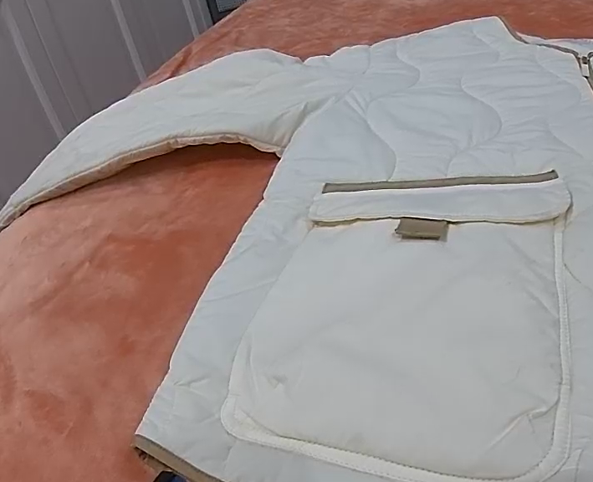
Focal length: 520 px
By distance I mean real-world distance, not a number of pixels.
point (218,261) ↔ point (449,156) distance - 177 mm.
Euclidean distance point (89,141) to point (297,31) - 354 mm.
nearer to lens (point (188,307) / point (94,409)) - Point (94,409).
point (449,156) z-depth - 351 mm.
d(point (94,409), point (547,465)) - 242 mm.
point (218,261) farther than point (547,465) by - 185 mm.
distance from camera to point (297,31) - 727 mm.
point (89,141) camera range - 536 mm.
